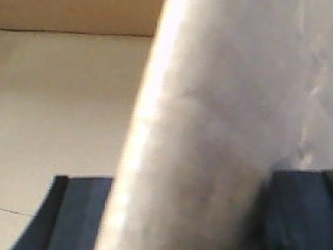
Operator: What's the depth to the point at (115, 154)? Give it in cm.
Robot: about 35 centimeters
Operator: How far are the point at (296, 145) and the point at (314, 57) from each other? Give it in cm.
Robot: about 2 centimeters
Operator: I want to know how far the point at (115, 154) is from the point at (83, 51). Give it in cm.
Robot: about 8 centimeters
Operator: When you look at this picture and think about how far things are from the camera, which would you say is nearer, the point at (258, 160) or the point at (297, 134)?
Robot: the point at (258, 160)
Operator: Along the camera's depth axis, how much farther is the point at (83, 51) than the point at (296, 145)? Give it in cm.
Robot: about 26 centimeters
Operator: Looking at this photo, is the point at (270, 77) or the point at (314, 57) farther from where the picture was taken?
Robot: the point at (314, 57)
